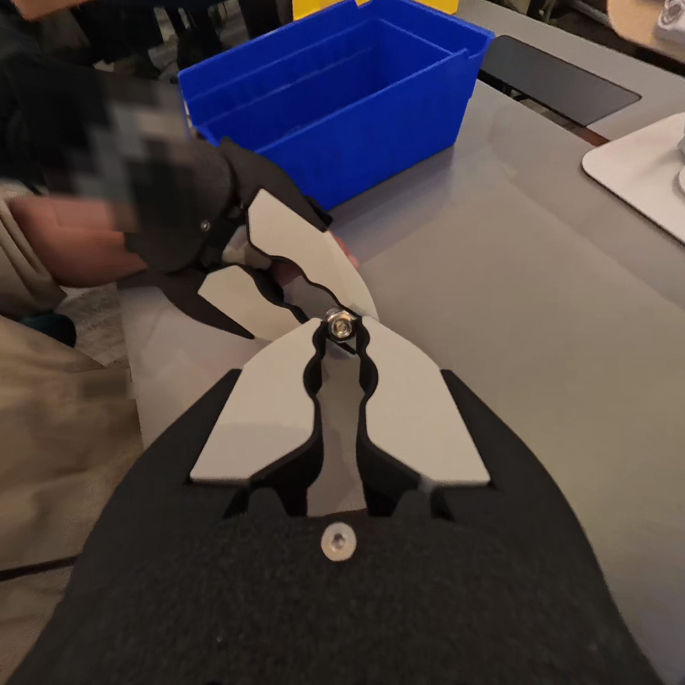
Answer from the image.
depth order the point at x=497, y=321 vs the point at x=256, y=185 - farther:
The point at x=497, y=321.
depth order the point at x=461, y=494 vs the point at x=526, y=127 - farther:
The point at x=526, y=127.
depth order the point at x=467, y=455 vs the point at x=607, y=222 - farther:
The point at x=607, y=222.
